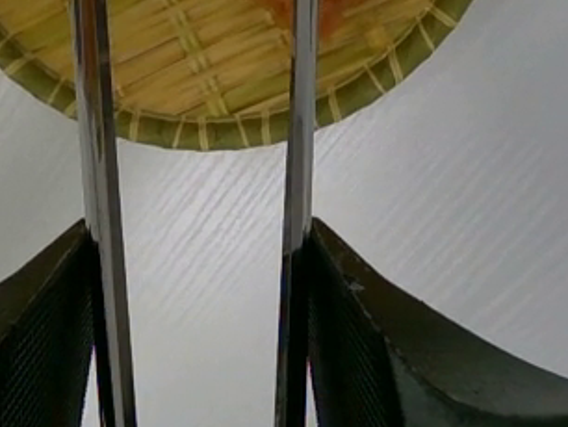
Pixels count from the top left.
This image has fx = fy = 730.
What's the camera depth reading for the spot at pixel (271, 153) (centimeters)? No need to be exact. Say it as you would aloud.
=> Twenty-five centimetres.
Please tell me the depth of the spot at pixel (17, 218) as seen from the camera. [centimeters] No need to be exact. Say it as you would aloud.
=> Twenty-six centimetres.
Give the depth of the spot at pixel (407, 149) relative to the camera. [centimeters] No need to be exact. Say it as you would aloud.
=> Twenty-five centimetres.
